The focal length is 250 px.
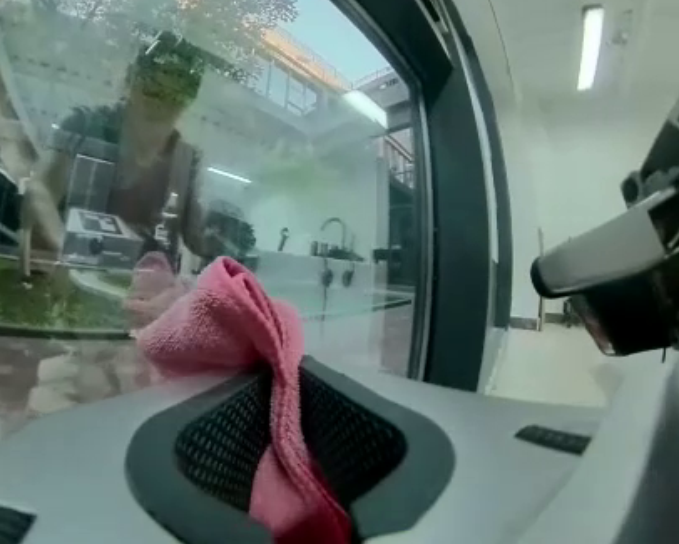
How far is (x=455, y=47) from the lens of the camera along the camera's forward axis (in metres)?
0.400

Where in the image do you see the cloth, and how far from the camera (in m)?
(245, 335), 0.096 m

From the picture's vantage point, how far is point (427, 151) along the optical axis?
1.506 ft

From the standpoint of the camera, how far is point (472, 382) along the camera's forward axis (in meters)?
0.411

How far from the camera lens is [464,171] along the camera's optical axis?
42.0 cm

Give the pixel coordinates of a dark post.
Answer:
(464, 200)

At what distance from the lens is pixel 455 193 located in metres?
0.432

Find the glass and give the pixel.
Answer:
(77, 151)

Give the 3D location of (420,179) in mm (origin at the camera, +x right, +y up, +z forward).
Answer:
(158, 169, 462)

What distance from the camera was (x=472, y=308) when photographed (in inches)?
16.43

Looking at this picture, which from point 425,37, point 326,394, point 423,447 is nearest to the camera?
point 423,447

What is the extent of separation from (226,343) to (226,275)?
2.8 centimetres

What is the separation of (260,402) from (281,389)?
1.0 centimetres

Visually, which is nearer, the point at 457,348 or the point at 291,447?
the point at 291,447

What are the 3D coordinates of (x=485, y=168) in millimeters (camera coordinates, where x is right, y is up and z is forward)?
(259, 169, 401)

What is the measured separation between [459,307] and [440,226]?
0.142 metres

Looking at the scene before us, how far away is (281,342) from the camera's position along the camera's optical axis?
101 mm

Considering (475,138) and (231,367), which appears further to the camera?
(475,138)

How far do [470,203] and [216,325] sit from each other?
17.62 inches

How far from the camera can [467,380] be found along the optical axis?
16.38 inches
